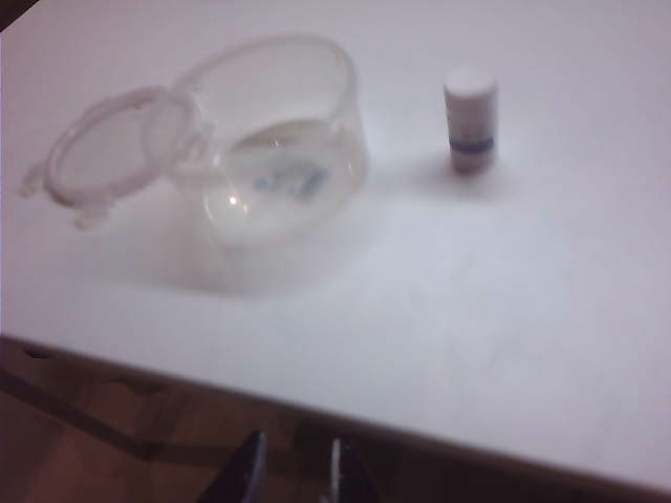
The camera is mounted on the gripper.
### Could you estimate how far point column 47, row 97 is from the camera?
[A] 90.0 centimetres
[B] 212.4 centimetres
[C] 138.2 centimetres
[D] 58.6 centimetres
D

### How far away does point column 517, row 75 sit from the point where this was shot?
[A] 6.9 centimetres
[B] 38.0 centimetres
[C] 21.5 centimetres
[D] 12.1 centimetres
B

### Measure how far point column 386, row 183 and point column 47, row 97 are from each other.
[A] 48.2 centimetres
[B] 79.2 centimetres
A

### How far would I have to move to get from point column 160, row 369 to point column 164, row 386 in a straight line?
1.2 centimetres

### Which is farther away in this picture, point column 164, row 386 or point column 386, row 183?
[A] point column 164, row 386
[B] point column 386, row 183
B

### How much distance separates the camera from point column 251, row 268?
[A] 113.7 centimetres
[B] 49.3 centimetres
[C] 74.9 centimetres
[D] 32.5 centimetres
D

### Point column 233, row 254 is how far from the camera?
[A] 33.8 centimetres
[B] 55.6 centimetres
A

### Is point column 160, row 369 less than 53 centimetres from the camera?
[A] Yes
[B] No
A

